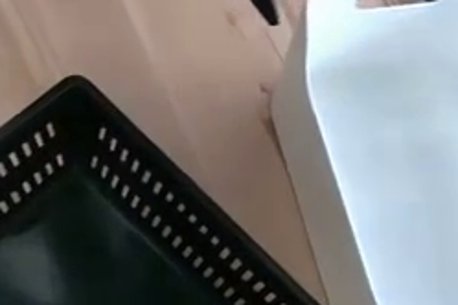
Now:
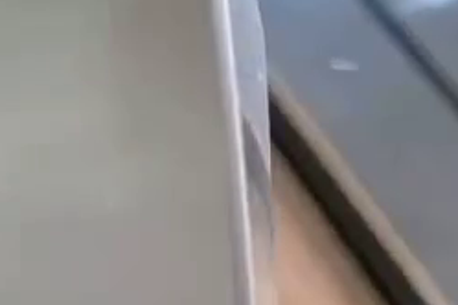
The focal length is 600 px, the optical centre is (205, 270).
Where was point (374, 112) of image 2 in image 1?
out of view
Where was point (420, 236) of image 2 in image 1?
out of view
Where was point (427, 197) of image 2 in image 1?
out of view
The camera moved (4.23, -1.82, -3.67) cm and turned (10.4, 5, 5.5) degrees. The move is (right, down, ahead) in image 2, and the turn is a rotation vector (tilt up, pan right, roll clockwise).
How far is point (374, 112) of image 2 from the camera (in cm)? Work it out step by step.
Same point in image 1: out of view, so can't triangulate
Depth by eye ≈ 181.6 cm
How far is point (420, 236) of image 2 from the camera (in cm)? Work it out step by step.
Same point in image 1: out of view, so can't triangulate
Depth by eye ≈ 164.6 cm
